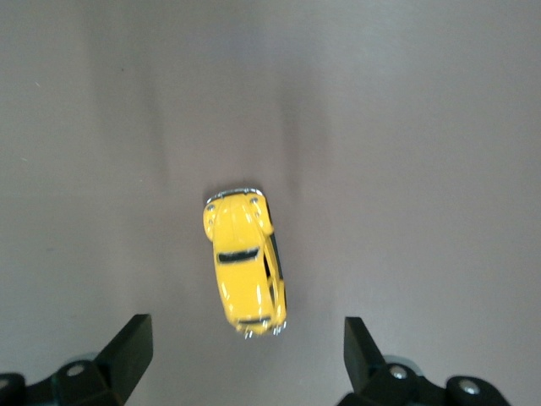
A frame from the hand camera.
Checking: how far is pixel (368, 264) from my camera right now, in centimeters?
23.9cm.
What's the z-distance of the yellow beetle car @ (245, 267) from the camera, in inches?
8.3in.
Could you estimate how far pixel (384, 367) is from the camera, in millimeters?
108mm.
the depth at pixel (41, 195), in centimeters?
24.6cm.
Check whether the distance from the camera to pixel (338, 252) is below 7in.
Nope.
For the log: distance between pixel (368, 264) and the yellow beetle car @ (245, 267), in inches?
3.6in.
